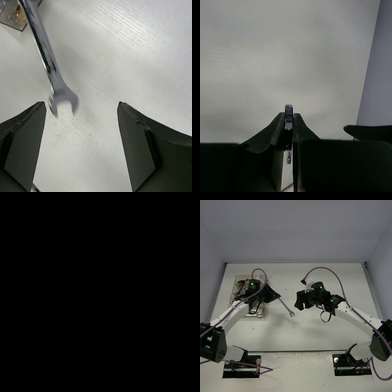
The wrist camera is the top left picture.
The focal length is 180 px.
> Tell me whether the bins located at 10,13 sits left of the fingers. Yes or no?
Yes.
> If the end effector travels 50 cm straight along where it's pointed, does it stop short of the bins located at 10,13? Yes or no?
No.
